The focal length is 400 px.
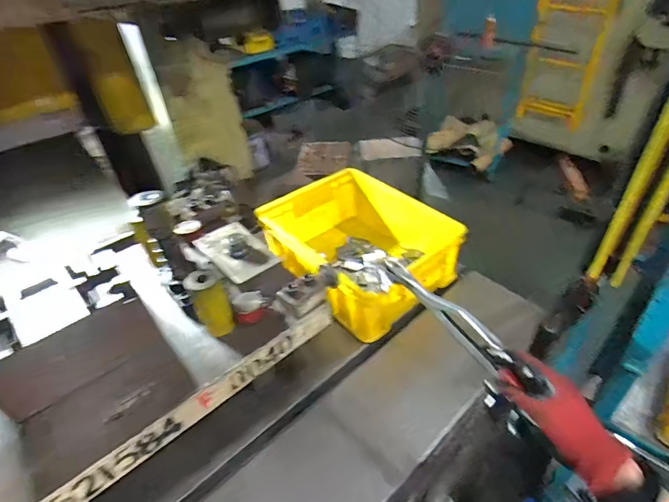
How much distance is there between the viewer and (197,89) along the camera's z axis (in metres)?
0.904

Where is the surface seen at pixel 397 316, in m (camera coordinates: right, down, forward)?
(0.117, 0.120, 0.719)

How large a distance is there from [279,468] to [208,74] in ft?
2.637

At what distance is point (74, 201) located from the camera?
118.2cm

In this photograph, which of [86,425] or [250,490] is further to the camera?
[250,490]

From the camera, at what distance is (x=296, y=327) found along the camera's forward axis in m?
0.586

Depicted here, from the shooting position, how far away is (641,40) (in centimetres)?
207.4

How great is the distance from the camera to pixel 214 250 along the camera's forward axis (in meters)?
0.709

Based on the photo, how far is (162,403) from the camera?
1.839 ft

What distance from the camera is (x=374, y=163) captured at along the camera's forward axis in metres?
2.215

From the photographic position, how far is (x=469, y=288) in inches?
30.79

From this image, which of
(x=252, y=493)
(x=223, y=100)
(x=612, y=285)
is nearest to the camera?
(x=252, y=493)

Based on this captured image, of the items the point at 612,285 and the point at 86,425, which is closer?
the point at 86,425

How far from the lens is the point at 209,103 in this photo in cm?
93.4

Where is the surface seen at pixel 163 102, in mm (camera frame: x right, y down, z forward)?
(-370, -325, 906)

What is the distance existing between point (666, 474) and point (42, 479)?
1.008 meters

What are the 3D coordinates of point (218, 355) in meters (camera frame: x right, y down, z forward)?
(-0.156, 0.143, 0.559)

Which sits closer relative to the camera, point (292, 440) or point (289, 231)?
point (292, 440)

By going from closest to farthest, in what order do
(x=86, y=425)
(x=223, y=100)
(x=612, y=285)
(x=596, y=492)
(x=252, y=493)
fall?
(x=596, y=492)
(x=86, y=425)
(x=252, y=493)
(x=612, y=285)
(x=223, y=100)

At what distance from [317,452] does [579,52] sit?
2.560 metres

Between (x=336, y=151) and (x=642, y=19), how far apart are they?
1782 millimetres

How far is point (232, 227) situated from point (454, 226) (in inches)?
16.26

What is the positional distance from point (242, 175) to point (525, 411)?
864 mm
